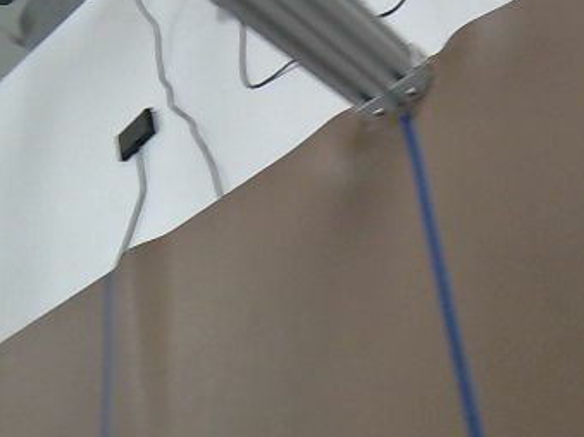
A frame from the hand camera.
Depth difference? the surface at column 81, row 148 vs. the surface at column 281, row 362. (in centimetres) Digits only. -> 61.2
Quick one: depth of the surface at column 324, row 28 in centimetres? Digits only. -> 58.9
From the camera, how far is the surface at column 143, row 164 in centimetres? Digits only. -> 113.4
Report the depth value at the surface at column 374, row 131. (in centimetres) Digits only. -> 68.4
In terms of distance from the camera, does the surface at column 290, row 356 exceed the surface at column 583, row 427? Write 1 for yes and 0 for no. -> 1
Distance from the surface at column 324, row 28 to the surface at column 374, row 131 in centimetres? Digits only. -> 12.3
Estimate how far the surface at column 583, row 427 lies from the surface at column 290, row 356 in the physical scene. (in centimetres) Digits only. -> 26.2
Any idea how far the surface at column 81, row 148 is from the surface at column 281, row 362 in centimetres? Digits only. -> 72.6
